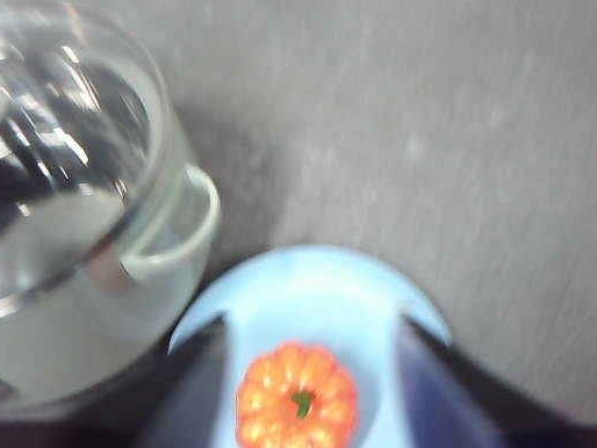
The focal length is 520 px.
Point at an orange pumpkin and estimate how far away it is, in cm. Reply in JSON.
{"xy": [297, 406], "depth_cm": 30.0}
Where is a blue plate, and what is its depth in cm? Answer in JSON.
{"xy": [336, 298], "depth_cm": 39.2}
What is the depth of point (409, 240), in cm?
42.4
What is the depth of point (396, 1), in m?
0.59
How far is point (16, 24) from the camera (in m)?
0.34
